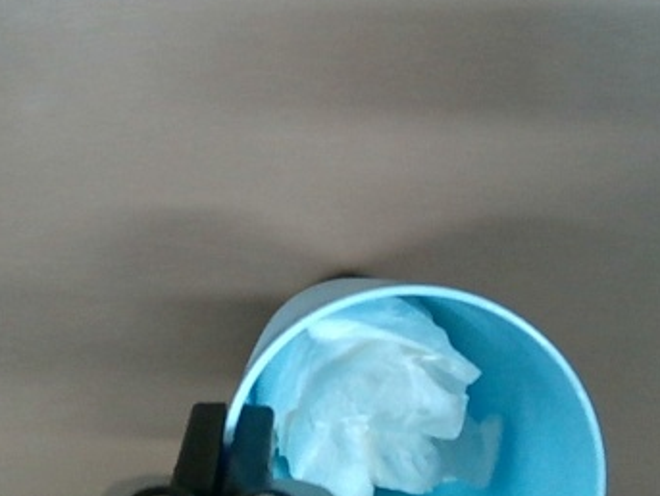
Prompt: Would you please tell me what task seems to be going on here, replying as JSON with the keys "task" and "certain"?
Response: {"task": "gripping or moving a container by its rim", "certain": false}

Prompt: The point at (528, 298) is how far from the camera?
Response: 229 millimetres

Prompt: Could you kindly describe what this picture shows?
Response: Seen from above, a light blue container holding crumpled, whitish, tissue-like material is on a plain greyish-brown surface, with black gripper fingers at its rim.

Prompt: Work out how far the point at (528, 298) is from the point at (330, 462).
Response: 80 millimetres

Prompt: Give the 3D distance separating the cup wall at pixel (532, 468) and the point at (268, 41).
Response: 127 millimetres

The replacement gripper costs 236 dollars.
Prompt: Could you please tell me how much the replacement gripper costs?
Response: 236 dollars

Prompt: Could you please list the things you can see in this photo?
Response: There is a light blue round container, some crumpled white material, black gripper fingers and a plain greyish-brown surface.

